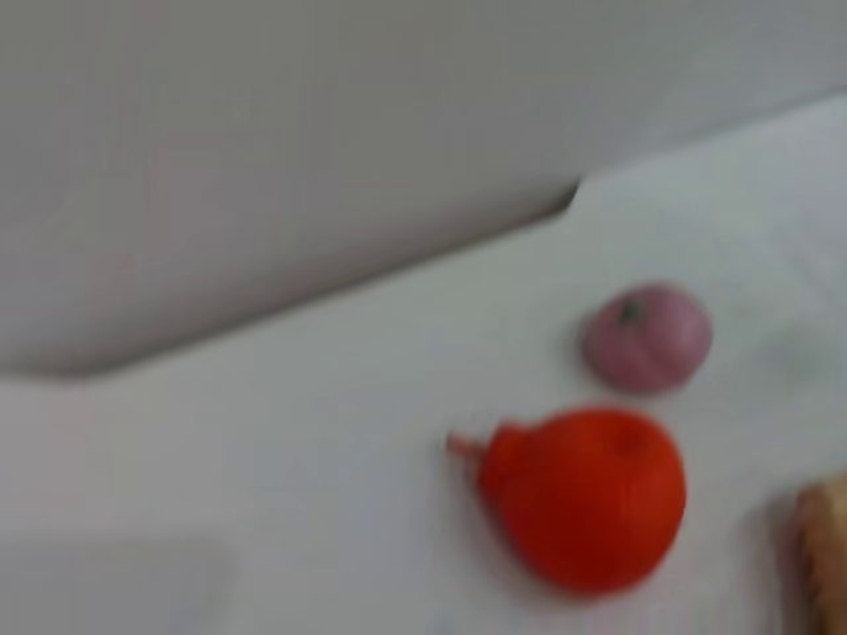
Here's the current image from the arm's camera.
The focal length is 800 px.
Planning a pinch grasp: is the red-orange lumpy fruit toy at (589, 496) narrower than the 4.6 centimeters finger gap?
No.

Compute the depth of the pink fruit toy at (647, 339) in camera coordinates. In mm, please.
About 423 millimeters.

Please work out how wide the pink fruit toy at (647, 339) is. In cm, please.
Somewhere near 6.5 centimeters.

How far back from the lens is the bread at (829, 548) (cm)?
38.2 centimeters from the camera.

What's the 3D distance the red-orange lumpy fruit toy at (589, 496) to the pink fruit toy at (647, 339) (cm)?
Best guess: 12.7 centimeters.

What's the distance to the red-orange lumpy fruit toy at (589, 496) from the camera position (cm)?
Approximately 32.4 centimeters.

